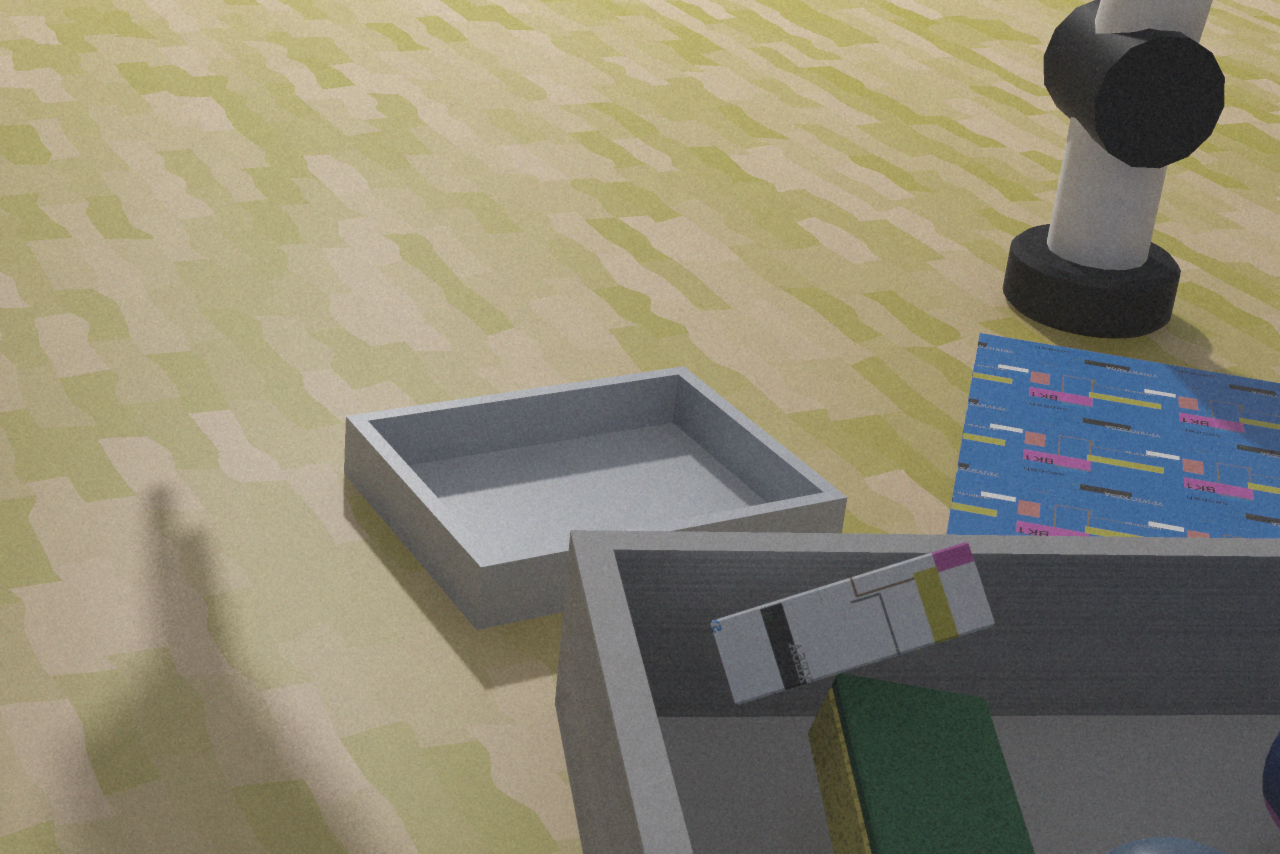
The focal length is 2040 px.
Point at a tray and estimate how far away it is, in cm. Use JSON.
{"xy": [571, 480], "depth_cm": 93.0}
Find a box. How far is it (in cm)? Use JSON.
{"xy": [852, 623], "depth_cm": 64.6}
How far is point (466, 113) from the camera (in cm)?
141.1
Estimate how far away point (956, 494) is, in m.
0.918
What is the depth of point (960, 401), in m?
1.056
